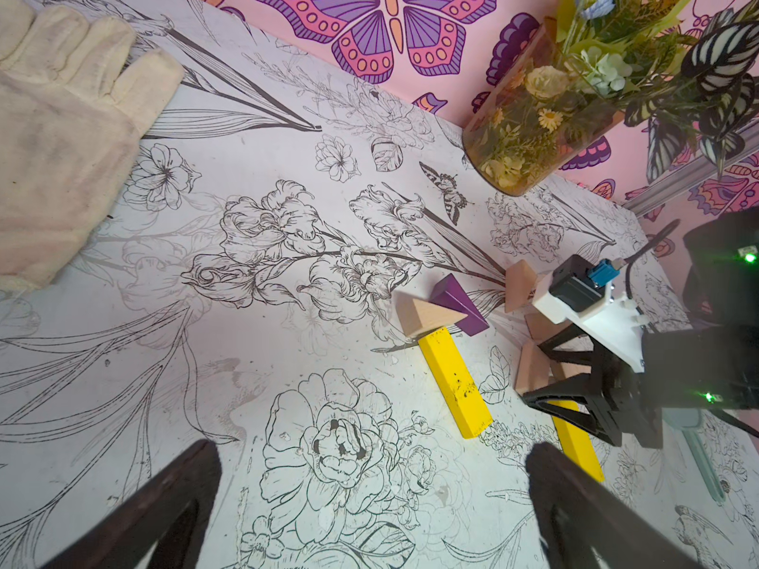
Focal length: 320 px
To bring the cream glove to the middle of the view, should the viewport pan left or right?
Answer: Left
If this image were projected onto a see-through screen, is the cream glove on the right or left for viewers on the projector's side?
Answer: Left
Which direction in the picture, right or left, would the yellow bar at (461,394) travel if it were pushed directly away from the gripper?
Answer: Right
